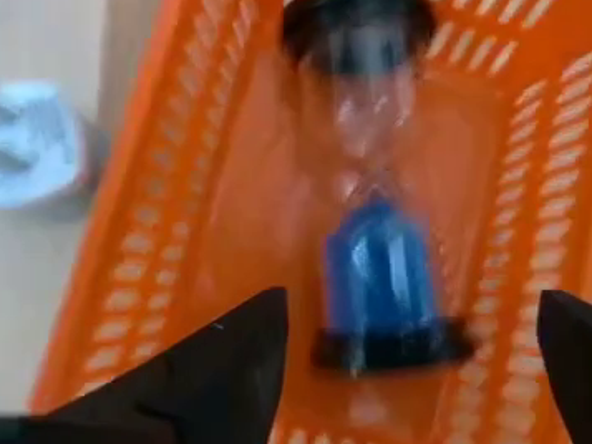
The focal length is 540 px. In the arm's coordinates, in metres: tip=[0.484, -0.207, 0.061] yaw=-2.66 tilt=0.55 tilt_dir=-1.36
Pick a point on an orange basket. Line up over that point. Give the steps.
Orange basket: pixel (538, 7)
Going straight down, the gripper lands at: (387, 313)
Offset right in the picture ≈ 0.041 m
Offset up in the picture ≈ 0.083 m
Picture right, in the arm's axes = (cos(yaw), sin(yaw)) = (cos(-2.66), sin(-2.66)) = (-0.886, -0.463)
Picture up, in the arm's axes = (-sin(yaw), cos(yaw)) = (0.463, -0.886)
Move = offset right · picture right + offset up · picture up = 0.041 · (-0.886, -0.463) + 0.083 · (0.463, -0.886) = (0.002, -0.093) m
New position = tip + move = (0.484, -0.207) + (0.002, -0.093) = (0.486, -0.300) m
Distance to move = √(0.002² + (-0.093)²) = 0.093 m
Lined up before the move (within 0.02 m)? 0.093 ≥ 0.02, so no
